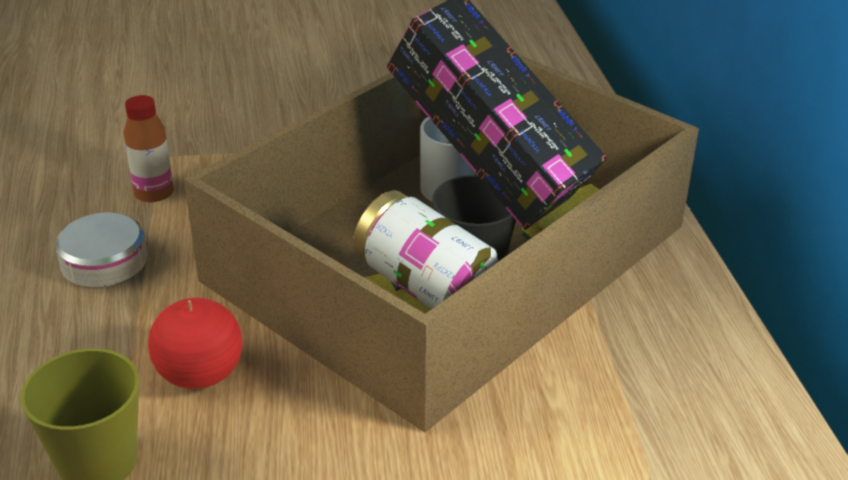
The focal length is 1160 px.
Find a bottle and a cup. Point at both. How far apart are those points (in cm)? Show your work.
Bottle: pixel (147, 150), depth ≈ 120.6 cm
Cup: pixel (84, 401), depth ≈ 95.2 cm
Difference across the image ≈ 22.5 cm
Depth difference = 120.6 - 95.2 = 25.4 cm
Straight-line distance = √(difference across the image² + depth difference²) = √(22.5² + 25.4²) = 33.9 cm
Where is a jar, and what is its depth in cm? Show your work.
Location: (419, 248)
Opposite edges: (397, 285), (444, 217)
Span in pixels = √((444 - 397)² + (285 - 217)²) = 83 px
Actual span ≈ 7.2 cm
Distance from the camera = focal length · actual span / span in pixels = 1160 · 7.2 / 83 = 100.6 cm
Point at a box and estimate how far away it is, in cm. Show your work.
Location: (494, 110)
Opposite edges: (451, 142), (532, 73)
Span in pixels = √((532 - 451)² + (142 - 73)²) = 106 px
Actual span ≈ 10.0 cm
Distance from the camera = focal length · actual span / span in pixels = 1160 · 10.0 / 106 = 109.4 cm
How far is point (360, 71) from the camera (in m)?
1.481
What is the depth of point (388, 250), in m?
1.010
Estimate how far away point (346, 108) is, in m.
1.185
